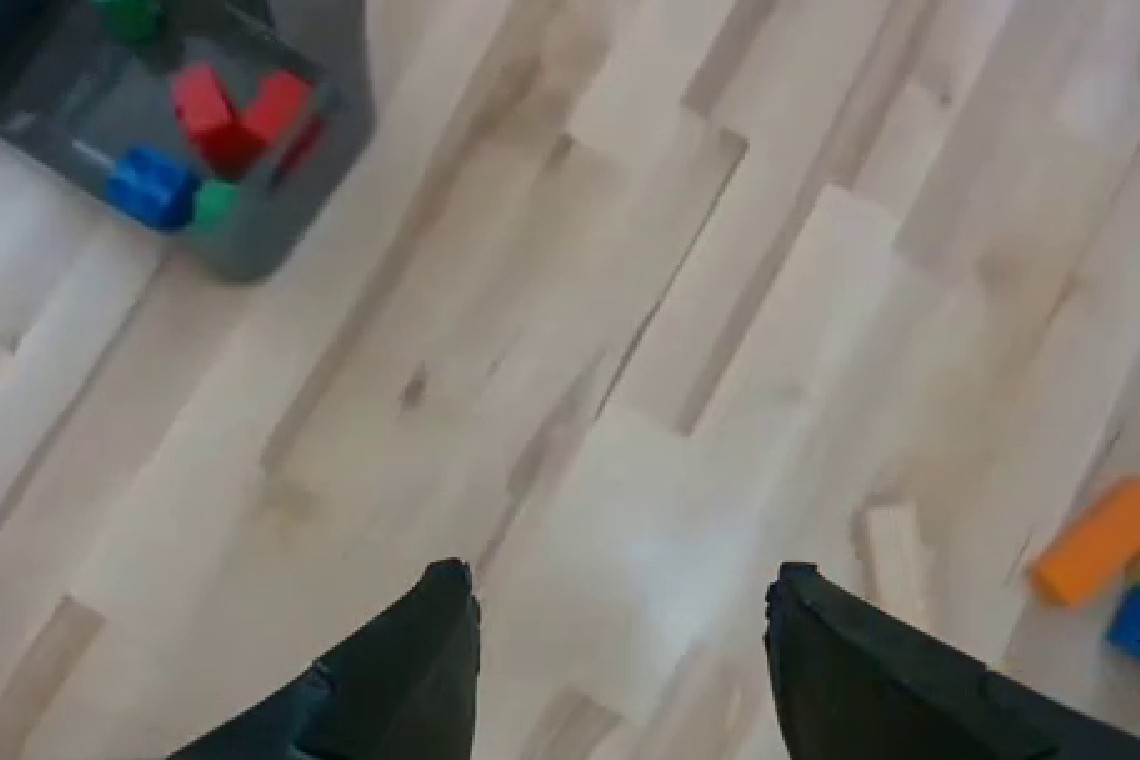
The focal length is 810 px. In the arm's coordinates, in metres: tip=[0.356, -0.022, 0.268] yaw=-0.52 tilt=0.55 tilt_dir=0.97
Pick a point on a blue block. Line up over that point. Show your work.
Blue block: pixel (153, 186)
Spot straight below the gripper: (546, 615)
Offset right in the picture ≈ -0.188 m
Offset up in the picture ≈ 0.199 m
Picture right, in the arm's axes = (cos(yaw), sin(yaw)) = (cos(-0.52), sin(-0.52)) = (0.868, -0.497)
Picture up, in the arm's axes = (-sin(yaw), cos(yaw)) = (0.497, 0.868)
Move = offset right × picture right + offset up × picture up = -0.188 × (0.868, -0.497) + 0.199 × (0.497, 0.868) = (-0.064, 0.266) m
Goal = tip + move = (0.356, -0.022) + (-0.064, 0.266) = (0.292, 0.244) m
Distance to move = √((-0.064)² + 0.266²) = 0.274 m
Lined up before the move (within 0.02 m)? 0.274 ≥ 0.02, so no
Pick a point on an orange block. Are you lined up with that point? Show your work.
Orange block: pixel (1126, 523)
Spot straight below the gripper: (546, 615)
Offset right in the picture ≈ 0.270 m
Offset up in the picture ≈ 0.041 m
Picture right, in the arm's axes = (cos(yaw), sin(yaw)) = (cos(-0.52), sin(-0.52)) = (0.868, -0.497)
Picture up, in the arm's axes = (-sin(yaw), cos(yaw)) = (0.497, 0.868)
Move = offset right × picture right + offset up × picture up = 0.270 × (0.868, -0.497) + 0.041 × (0.497, 0.868) = (0.255, -0.099) m
Goal = tip + move = (0.356, -0.022) + (0.255, -0.099) = (0.611, -0.121) m
Distance to move = √(0.255² + (-0.099)²) = 0.274 m
Lined up (within 0.02 m)? 0.274 ≥ 0.02, so no
